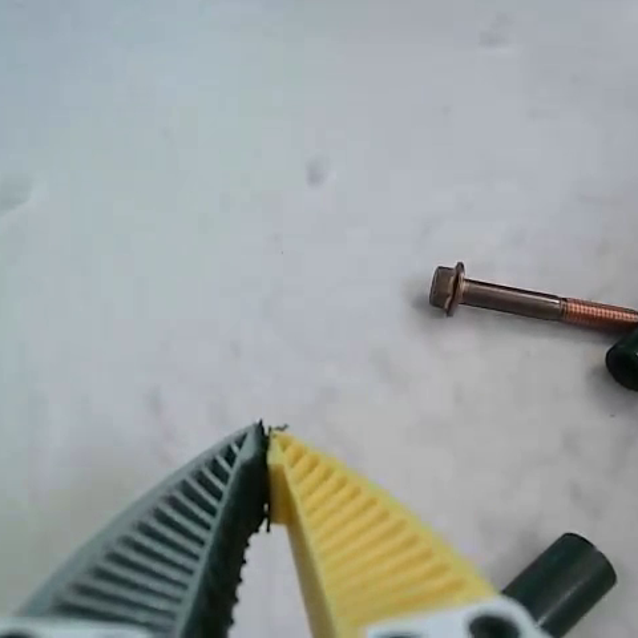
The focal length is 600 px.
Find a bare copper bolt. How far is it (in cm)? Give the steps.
Location: (531, 301)
Endpoints: (431, 286), (636, 310)
Apparent span = sqrt((636 - 431)^2 + (310 - 286)^2) = 206 px
Actual span: about 7.2 cm
Depth = focal length * actual span / apparent span = 600 * 7.2 / 206 = 21.0 cm
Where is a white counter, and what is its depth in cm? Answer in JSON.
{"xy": [145, 198], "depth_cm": 26.8}
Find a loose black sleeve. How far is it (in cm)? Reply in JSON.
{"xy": [564, 578], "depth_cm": 16.2}
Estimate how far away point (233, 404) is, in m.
0.208
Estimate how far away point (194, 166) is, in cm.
27.6
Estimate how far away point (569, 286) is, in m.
0.222
